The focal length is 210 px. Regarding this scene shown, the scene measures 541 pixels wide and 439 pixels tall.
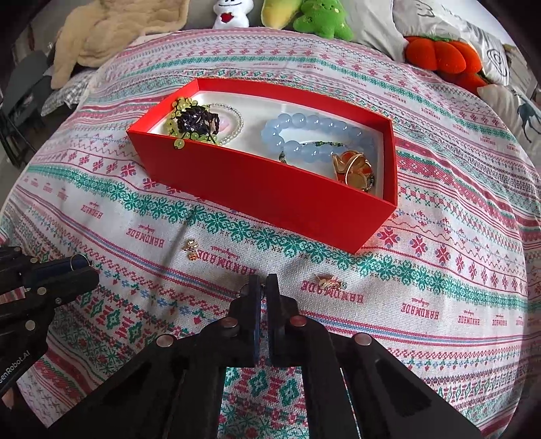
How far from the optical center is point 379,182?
11.0 cm

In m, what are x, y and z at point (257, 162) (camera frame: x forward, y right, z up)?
(0.100, -0.003, 0.033)

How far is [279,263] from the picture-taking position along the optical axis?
5.14 inches

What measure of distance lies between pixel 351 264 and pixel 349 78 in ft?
0.985

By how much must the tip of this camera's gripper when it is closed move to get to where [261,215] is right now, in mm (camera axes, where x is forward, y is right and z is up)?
(10, -3, 45)

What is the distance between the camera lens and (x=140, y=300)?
0.119 meters

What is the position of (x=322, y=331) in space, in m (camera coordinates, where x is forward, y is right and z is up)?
(0.070, 0.022, -0.039)

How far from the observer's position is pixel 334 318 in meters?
0.113

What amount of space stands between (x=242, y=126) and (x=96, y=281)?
161mm

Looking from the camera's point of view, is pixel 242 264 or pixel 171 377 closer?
pixel 171 377

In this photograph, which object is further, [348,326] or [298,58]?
[298,58]

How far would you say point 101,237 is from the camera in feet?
0.443

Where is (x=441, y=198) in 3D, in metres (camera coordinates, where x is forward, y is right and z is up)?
(0.148, 0.173, 0.030)

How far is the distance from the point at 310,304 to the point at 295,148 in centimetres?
9.7

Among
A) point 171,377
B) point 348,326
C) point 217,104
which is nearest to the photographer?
point 171,377

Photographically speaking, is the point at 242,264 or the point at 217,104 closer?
the point at 242,264

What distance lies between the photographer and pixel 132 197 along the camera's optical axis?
0.519ft

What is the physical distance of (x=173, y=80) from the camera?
0.225 metres

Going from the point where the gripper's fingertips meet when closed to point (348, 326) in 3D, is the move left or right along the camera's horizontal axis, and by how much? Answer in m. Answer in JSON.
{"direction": "right", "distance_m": 0.051}

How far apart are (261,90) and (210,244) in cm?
13.7

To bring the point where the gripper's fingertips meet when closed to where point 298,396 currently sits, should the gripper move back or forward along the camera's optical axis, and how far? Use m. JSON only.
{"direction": "back", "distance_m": 0.041}

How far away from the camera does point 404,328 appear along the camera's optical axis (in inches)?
4.19

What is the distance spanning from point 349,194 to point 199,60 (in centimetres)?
40.0

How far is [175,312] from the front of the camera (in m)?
0.116

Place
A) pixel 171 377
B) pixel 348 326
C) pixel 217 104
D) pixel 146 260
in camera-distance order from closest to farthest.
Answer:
pixel 171 377 → pixel 348 326 → pixel 146 260 → pixel 217 104

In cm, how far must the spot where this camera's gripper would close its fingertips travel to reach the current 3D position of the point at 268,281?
2.0

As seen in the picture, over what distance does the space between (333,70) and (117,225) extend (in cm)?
36.1
